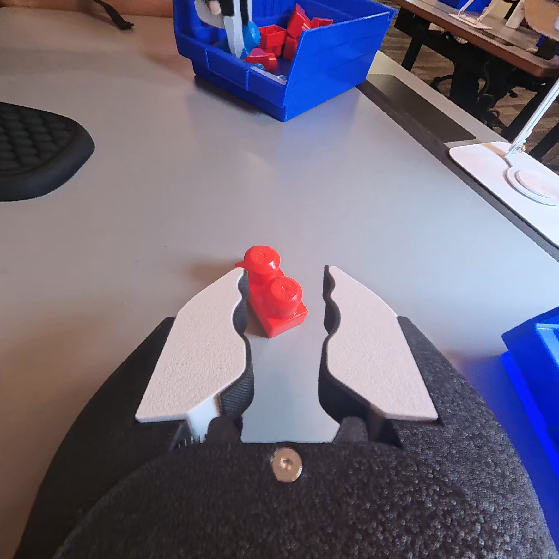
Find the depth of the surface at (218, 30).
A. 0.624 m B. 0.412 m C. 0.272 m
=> B. 0.412 m
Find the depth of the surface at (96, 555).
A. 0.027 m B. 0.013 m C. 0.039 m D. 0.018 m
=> C. 0.039 m
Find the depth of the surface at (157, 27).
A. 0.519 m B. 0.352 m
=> A. 0.519 m
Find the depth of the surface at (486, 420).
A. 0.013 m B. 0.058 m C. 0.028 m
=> B. 0.058 m
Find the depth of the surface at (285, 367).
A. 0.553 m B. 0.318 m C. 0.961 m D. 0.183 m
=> D. 0.183 m
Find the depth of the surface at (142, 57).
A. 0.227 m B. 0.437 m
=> B. 0.437 m
